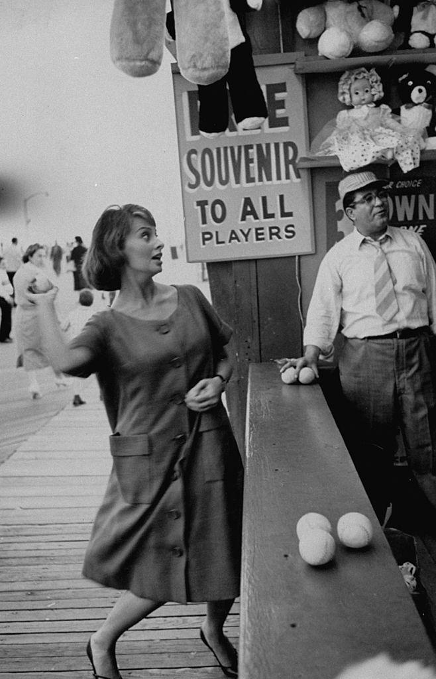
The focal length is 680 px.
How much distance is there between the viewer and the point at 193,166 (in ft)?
10.8

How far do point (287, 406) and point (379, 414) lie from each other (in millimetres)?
743

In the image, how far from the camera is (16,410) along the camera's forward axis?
546 cm

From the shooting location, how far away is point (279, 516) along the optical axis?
4.36ft

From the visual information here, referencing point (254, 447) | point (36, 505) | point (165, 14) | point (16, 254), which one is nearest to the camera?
point (165, 14)

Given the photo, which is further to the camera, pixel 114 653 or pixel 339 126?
pixel 339 126

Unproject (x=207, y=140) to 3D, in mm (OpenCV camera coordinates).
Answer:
(-52, -951, 3270)

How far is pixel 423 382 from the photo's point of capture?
2.74 m

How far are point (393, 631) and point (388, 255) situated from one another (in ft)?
6.82

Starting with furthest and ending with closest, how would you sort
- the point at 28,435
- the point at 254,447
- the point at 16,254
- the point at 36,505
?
the point at 28,435 → the point at 36,505 → the point at 16,254 → the point at 254,447

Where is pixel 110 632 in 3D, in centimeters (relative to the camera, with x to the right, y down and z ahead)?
(-31, 84, 196)

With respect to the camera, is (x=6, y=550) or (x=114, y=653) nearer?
(x=114, y=653)

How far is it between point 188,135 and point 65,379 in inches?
133

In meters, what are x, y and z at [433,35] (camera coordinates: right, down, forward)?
(0.95, -1.34, 3.01)

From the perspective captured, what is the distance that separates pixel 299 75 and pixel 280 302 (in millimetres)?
1063

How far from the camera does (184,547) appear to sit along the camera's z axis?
1892 millimetres

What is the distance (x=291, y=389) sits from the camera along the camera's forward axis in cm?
250

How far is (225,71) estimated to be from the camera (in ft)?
3.88

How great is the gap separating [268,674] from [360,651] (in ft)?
0.39

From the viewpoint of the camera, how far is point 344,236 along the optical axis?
3.28 m

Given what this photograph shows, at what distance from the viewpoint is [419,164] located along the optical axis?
2.98 m

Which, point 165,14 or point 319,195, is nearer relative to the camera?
point 165,14

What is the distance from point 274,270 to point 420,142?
878 millimetres
